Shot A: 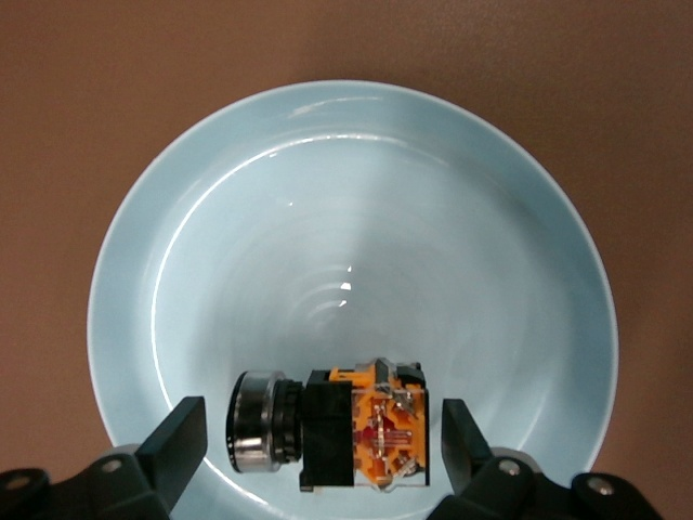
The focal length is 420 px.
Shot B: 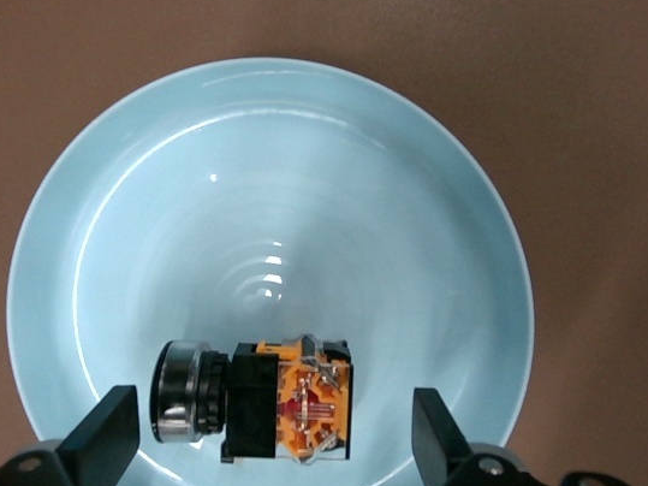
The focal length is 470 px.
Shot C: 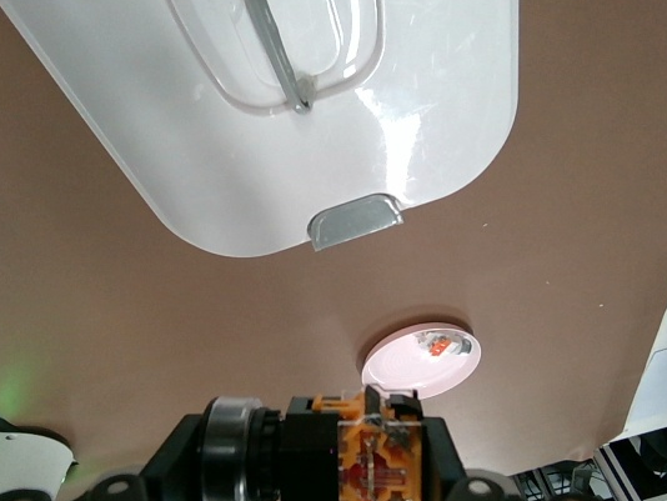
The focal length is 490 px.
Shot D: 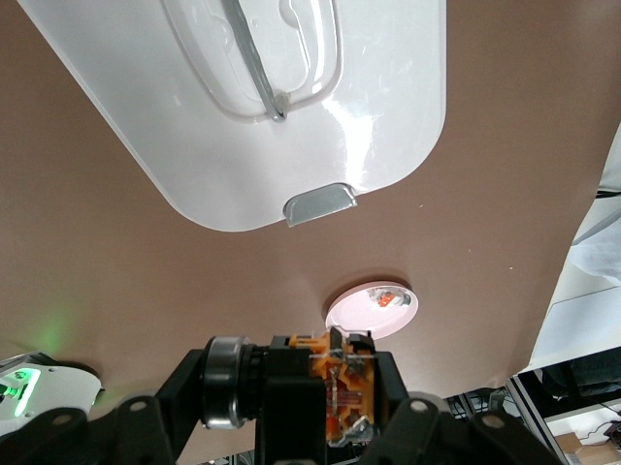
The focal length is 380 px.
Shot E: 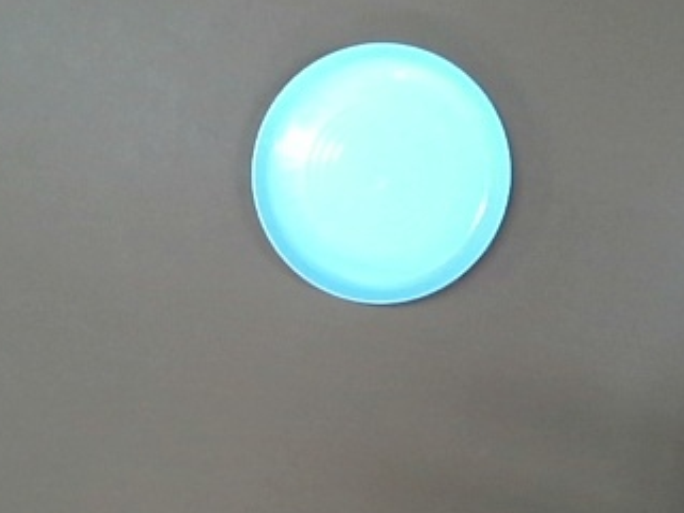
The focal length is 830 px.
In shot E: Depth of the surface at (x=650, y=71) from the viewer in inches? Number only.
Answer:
23.7
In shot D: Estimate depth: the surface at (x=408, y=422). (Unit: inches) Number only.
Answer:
4.1
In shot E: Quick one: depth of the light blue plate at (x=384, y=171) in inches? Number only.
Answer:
24.0
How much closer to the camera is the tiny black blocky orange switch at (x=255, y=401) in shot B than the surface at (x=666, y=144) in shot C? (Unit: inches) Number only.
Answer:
14.7
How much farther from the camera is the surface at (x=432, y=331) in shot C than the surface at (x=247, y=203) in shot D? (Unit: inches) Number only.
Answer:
13.9
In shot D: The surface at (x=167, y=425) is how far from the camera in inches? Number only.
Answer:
4.6
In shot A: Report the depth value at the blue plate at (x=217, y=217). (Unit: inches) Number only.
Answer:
6.3
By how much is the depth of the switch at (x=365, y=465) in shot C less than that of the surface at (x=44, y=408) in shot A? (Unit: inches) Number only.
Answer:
2.1
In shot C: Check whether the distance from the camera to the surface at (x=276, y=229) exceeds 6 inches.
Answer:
Yes
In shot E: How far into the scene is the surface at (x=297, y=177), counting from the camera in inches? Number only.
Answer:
24.1
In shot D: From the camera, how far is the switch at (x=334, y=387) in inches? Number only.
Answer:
5.2
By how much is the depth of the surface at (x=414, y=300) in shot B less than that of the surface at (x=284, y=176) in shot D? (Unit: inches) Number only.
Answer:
5.0
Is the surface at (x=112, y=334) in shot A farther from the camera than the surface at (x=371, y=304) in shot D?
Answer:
No
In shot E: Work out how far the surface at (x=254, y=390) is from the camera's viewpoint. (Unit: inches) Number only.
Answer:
24.6
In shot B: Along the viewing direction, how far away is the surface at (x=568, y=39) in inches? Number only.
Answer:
6.8
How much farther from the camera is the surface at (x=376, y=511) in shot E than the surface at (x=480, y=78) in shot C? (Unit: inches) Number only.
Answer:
13.7
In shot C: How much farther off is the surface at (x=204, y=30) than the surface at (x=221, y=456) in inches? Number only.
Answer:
4.2
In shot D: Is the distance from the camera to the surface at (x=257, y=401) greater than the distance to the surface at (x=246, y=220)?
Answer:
No
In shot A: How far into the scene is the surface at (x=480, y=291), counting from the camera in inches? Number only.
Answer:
6.0
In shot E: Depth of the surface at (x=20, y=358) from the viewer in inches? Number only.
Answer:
24.9
